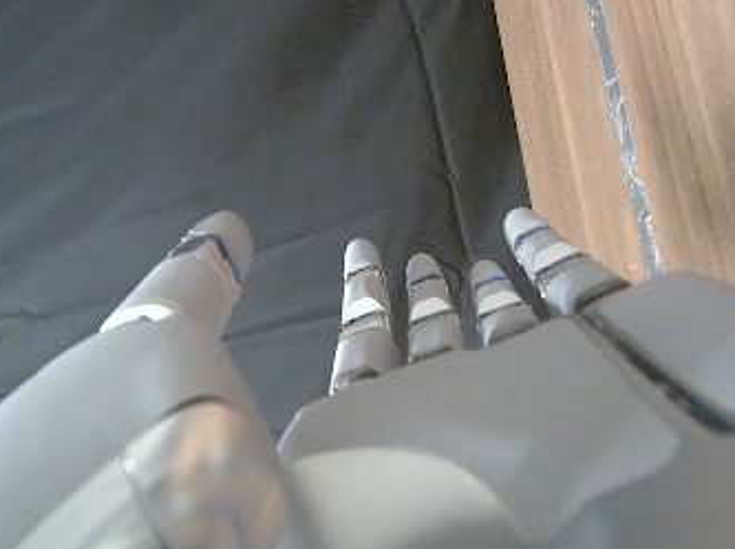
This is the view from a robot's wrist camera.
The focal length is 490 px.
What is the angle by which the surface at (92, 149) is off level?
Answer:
87 degrees
